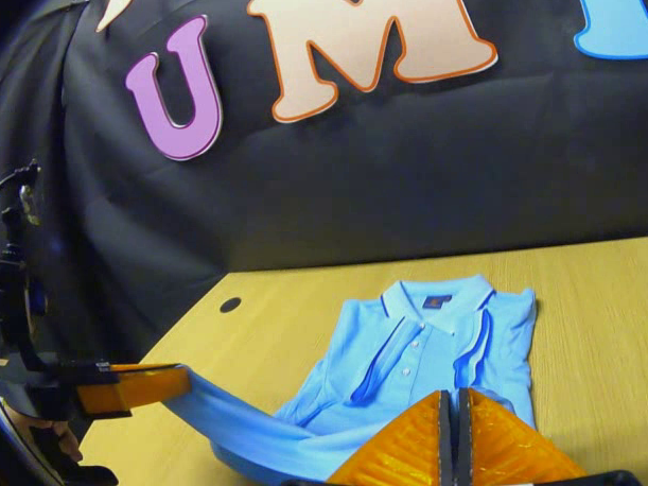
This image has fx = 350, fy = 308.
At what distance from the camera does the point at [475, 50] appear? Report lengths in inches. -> 14.7
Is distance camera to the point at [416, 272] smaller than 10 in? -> No
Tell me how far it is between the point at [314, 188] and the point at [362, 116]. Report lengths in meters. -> 0.167
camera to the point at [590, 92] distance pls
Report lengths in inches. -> 12.9
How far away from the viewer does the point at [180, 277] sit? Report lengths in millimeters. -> 834
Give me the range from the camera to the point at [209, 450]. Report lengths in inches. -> 14.4
